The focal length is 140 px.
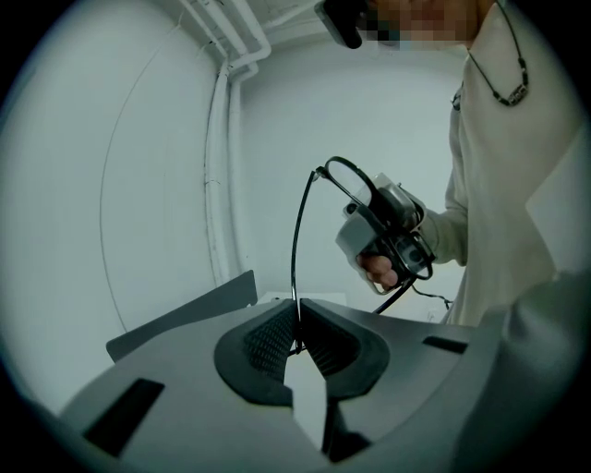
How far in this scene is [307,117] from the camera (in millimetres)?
874

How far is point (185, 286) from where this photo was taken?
20.37 inches

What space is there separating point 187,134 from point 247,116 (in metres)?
0.651

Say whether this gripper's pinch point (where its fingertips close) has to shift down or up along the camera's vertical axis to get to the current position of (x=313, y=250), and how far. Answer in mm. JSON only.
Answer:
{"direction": "down", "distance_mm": 64}

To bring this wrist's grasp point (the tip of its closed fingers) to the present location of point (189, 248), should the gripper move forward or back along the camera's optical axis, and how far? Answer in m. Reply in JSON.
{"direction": "forward", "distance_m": 0.470}

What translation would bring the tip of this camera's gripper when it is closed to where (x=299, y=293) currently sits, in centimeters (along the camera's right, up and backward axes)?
(1.0, -37.4, -83.1)

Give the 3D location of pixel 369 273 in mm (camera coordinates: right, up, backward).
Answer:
(80, -45, -140)

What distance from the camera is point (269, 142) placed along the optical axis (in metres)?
0.944

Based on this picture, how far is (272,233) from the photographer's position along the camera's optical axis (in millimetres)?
961

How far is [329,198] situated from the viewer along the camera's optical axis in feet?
2.885

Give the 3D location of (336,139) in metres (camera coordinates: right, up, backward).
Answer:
(0.273, 0.647, -0.842)

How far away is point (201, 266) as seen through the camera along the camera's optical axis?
2.079ft

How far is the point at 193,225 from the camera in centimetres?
61.8

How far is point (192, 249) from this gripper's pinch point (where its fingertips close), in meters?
0.719

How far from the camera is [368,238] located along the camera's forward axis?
0.351 feet

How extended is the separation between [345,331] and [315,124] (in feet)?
3.853

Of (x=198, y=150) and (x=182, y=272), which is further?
(x=198, y=150)

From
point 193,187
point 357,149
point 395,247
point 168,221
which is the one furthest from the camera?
point 357,149

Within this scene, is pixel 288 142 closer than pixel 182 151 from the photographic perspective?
No

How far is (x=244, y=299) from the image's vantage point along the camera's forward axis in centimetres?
73.0

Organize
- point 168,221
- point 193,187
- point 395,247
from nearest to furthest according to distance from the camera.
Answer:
point 395,247 → point 168,221 → point 193,187

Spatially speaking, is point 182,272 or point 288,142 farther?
point 288,142

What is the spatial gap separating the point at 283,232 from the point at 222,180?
563mm

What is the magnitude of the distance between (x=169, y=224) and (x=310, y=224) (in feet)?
2.548

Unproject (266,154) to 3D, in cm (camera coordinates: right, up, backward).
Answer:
(-23.0, 58.8, -95.1)

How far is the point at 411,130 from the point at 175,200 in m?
1.547

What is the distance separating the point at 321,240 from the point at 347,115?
94.0 centimetres
